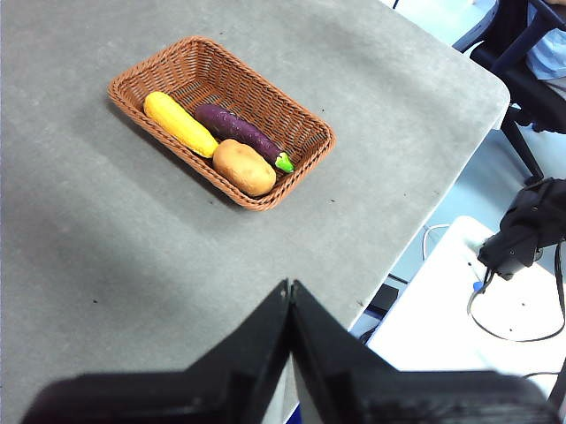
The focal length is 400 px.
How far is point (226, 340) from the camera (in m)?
0.091
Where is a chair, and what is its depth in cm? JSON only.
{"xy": [522, 62], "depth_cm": 140.5}
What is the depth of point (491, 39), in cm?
152.0
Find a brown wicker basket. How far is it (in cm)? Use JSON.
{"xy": [305, 124], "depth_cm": 60.8}
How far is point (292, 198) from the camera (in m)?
0.600
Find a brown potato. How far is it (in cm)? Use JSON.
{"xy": [245, 167], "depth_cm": 54.5}
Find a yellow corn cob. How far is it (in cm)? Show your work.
Pixel: (179, 122)
Opposite edges: (146, 96), (213, 152)
Apparent size = sqrt((213 - 146)^2 + (152 - 96)^2) = 87 px
Actual size ≈ 12.3 cm
Depth = focal length * actual size / apparent size = 400 * 12.3 / 87 = 56.6 cm
